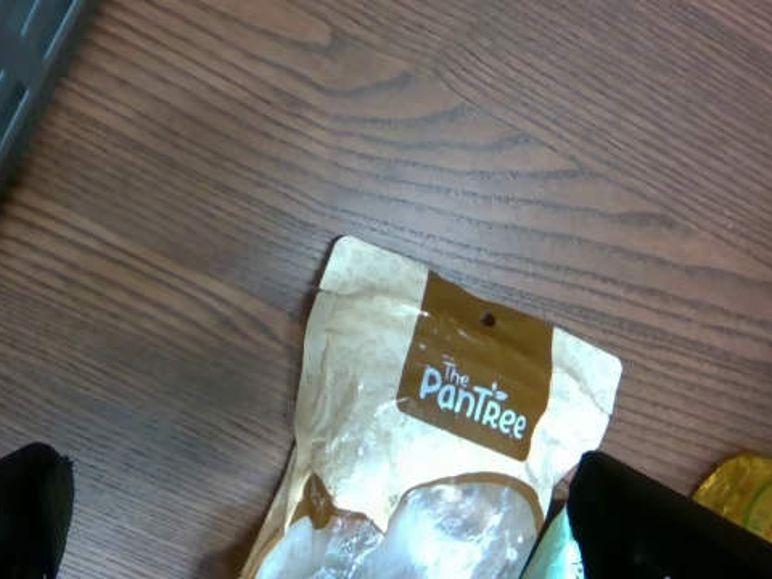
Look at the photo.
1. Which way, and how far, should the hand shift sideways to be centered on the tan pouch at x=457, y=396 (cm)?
6.0 centimetres to the right.
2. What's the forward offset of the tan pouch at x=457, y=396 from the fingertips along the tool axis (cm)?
About 10.4 centimetres.
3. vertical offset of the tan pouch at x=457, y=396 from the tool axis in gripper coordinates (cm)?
6.2 centimetres down.
